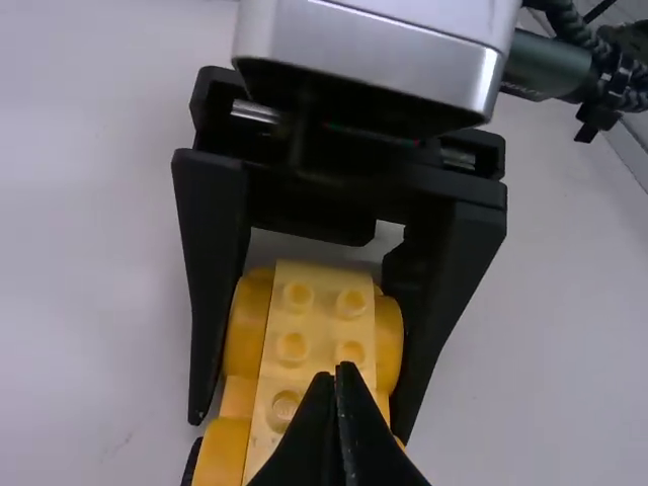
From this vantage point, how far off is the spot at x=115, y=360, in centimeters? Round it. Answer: It's about 13 cm away.
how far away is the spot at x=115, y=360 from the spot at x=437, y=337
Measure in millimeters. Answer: roughly 106 mm
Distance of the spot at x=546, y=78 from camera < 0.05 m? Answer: No
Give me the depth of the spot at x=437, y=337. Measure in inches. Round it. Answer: It's 5 in away.
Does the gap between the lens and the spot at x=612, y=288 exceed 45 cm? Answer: No
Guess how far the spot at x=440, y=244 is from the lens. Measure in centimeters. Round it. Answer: 12 cm from the camera.
